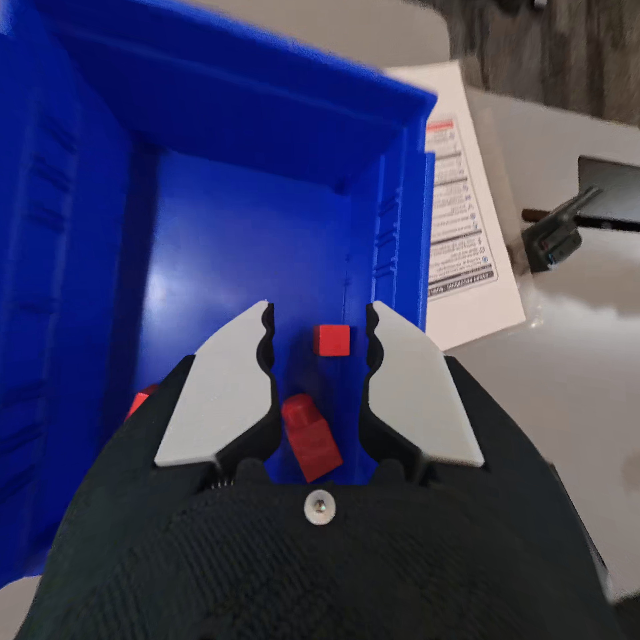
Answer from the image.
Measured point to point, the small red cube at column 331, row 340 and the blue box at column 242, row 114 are 16.8 cm apart.
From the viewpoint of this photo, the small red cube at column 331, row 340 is 21.6 cm away.
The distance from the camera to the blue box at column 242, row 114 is 17.7 cm.
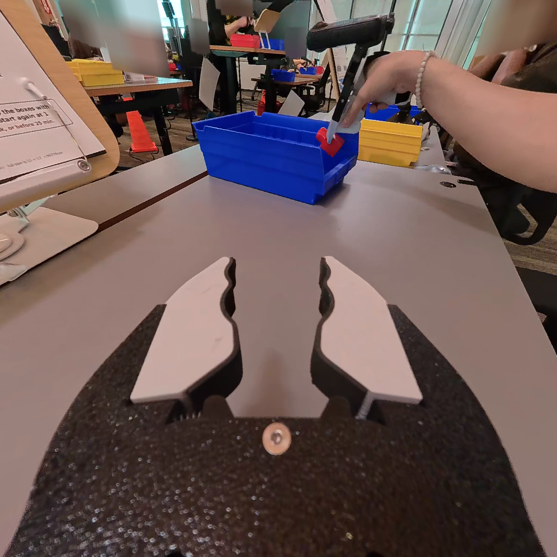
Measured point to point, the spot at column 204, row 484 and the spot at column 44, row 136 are 37.8 cm apart.
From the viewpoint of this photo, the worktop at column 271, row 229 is 38.2 cm away.
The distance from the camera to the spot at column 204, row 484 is 4.3 cm.
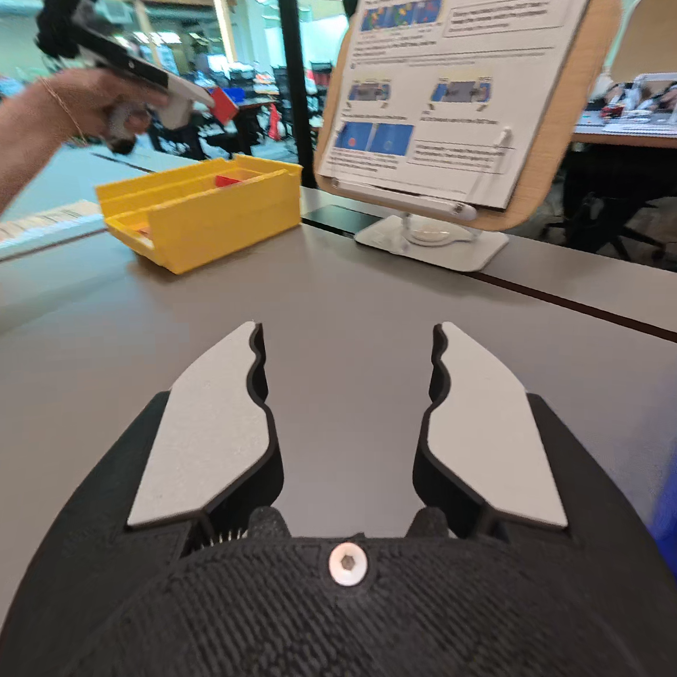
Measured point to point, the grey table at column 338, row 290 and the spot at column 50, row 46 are 42.9 cm apart.
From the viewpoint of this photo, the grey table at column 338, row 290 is 44.7 cm away.
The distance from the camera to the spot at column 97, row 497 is 6.4 cm.
